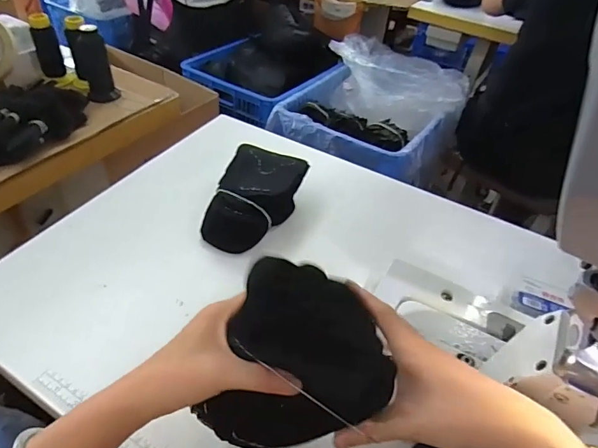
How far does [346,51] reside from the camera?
1.357 metres

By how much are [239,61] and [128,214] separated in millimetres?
1001

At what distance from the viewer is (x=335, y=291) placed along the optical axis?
34.3cm

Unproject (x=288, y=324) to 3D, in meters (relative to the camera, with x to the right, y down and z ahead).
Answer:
(-0.008, 0.079, 0.326)

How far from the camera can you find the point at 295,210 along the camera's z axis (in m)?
0.613

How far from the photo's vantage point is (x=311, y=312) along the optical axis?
33.4 cm

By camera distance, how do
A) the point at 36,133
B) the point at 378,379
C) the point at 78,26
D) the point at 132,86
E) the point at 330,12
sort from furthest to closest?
the point at 330,12
the point at 132,86
the point at 78,26
the point at 36,133
the point at 378,379

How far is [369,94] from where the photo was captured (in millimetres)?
1346

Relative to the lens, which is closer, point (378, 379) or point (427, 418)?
point (427, 418)

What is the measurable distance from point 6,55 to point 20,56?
0.086 feet

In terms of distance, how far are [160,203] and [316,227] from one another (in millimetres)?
225

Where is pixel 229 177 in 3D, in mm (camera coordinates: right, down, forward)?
(-94, -63, 554)

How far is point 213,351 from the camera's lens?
0.294 meters

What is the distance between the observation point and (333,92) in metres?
1.404

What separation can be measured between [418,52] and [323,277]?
2618mm

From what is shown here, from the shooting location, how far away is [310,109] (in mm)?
1274

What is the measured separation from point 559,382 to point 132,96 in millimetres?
782

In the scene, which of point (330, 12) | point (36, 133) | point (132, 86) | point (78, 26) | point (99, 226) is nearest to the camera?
point (99, 226)

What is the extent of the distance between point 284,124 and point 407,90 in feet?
1.601

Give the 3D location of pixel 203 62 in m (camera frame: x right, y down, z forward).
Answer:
(-0.325, -0.551, 1.387)

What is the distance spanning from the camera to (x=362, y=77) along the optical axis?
53.83 inches

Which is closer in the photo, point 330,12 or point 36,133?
point 36,133
